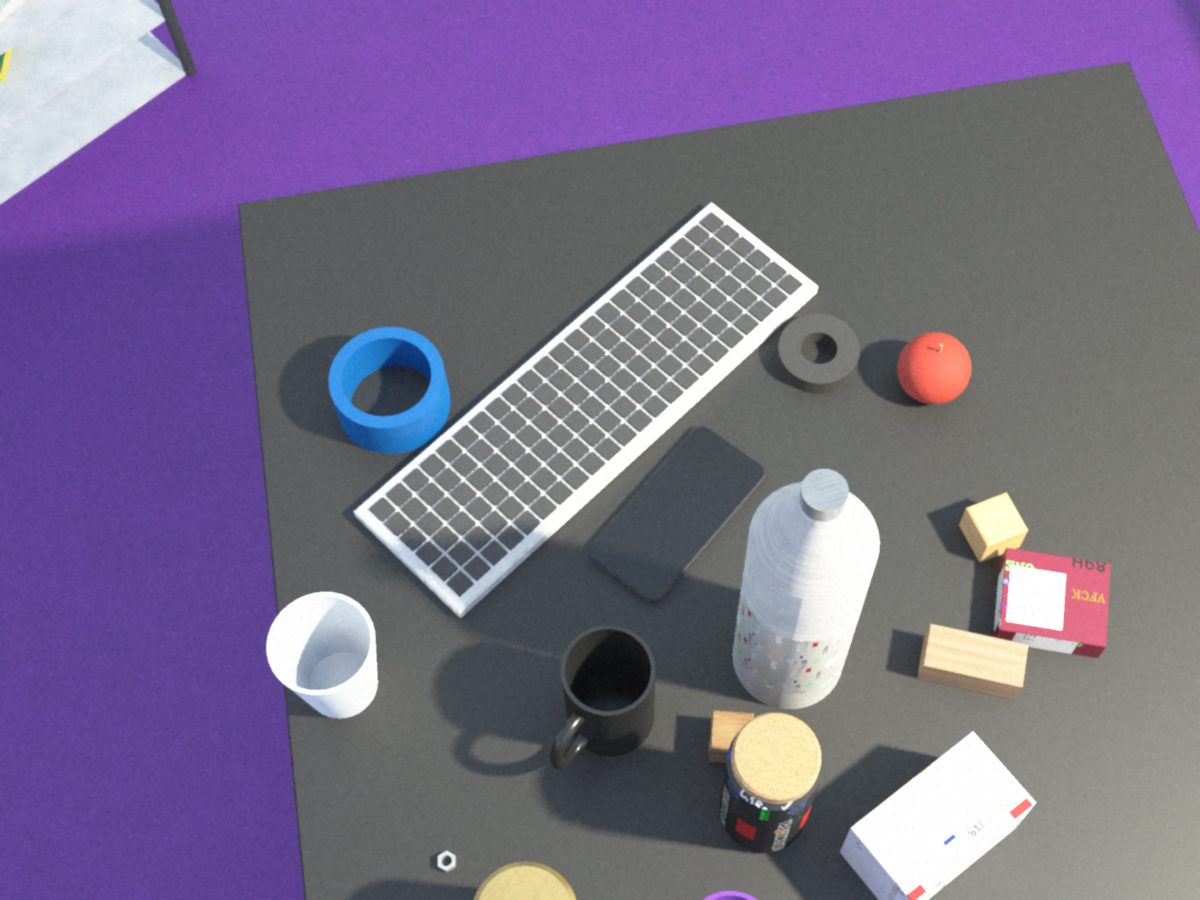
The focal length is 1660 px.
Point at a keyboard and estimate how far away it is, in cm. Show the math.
Position in the image: (583, 408)
Opposite edges: (406, 565), (760, 241)
Size in pixels = sqrt((760 - 406)^2 + (565 - 241)^2) = 480 px
Real size: about 43.2 cm
Depth = focal length * real size / size in pixels = 1660 * 43.2 / 480 = 149.4 cm
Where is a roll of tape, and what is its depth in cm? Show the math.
Position in the image: (376, 357)
Opposite edges: (374, 329), (404, 451)
Size in pixels = sqrt((404 - 374)^2 + (451 - 329)^2) = 126 px
Real size: about 10.8 cm
Depth = focal length * real size / size in pixels = 1660 * 10.8 / 126 = 142.3 cm
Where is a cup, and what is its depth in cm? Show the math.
Position in the image: (326, 653)
Opposite edges: (322, 592), (322, 713)
Size in pixels = 713 - 592 = 121 px
Real size: about 9.3 cm
Depth = focal length * real size / size in pixels = 1660 * 9.3 / 121 = 127.6 cm
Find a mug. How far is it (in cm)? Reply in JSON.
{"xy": [605, 684], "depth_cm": 131.5}
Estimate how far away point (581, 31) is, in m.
2.741
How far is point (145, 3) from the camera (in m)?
2.614
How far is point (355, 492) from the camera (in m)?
1.401
